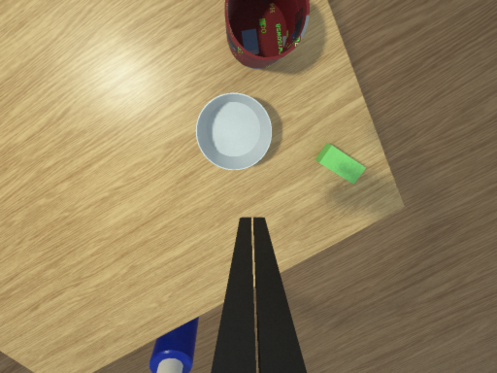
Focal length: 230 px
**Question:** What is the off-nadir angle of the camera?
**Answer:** 21°

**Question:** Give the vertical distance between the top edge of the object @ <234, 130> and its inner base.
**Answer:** 3.7 centimetres

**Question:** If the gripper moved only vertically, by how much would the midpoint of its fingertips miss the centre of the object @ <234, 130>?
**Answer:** 1.0 centimetres

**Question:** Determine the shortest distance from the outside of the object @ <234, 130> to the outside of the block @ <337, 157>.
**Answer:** 9.3 centimetres

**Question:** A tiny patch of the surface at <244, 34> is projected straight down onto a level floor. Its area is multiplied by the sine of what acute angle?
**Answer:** 90°

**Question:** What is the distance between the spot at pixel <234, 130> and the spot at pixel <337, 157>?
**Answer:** 16.4 centimetres

